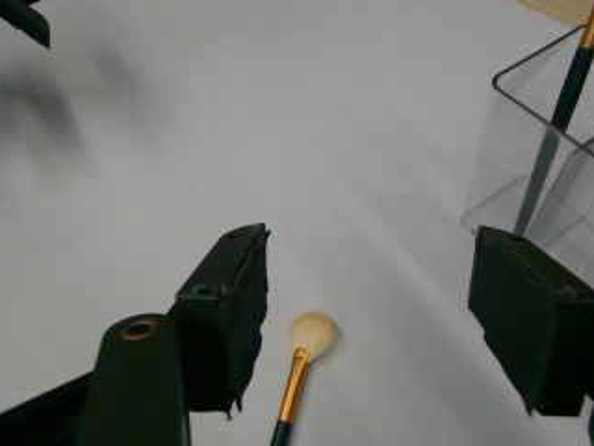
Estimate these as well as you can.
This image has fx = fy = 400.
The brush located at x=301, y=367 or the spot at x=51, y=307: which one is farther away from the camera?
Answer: spot at x=51, y=307
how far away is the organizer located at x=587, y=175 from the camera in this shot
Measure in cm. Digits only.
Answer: 13.2
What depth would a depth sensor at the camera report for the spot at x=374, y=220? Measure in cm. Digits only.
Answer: 24.7
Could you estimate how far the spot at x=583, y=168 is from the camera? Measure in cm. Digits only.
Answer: 13.2
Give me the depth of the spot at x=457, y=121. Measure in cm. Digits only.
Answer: 27.5
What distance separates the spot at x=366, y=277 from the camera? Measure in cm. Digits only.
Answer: 22.8
